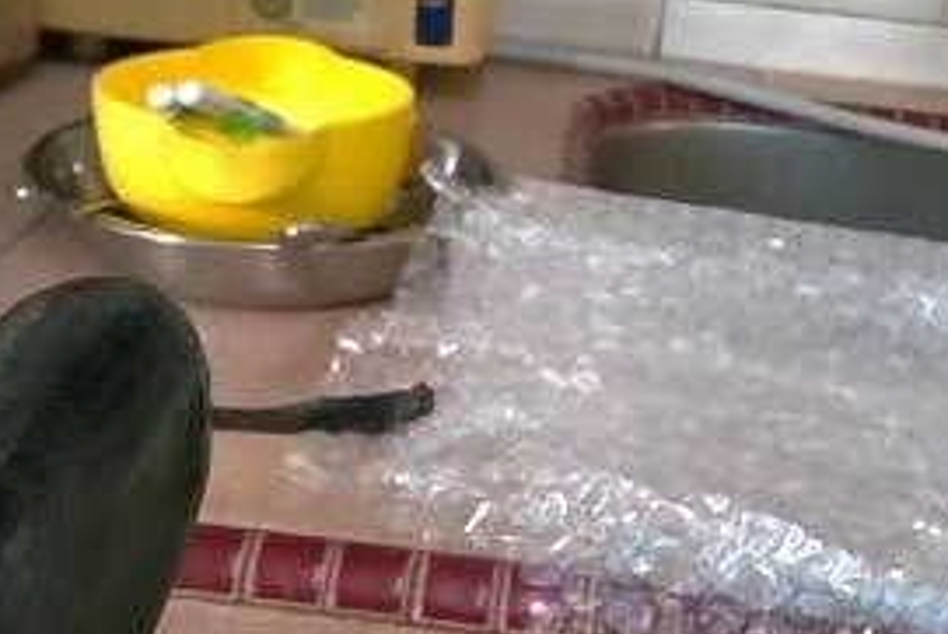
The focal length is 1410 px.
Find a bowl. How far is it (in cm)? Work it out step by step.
Location: (197, 183)
Edge pixels: (96, 136), (411, 136)
Size in the image = 411 − 96 = 315 px
True size ≈ 10.1 cm
Depth = focal length × true size ÷ size in the image = 1410 × 10.1 ÷ 315 = 45.2 cm
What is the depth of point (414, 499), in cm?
33.0
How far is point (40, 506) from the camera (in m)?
0.07
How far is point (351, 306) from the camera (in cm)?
43.3
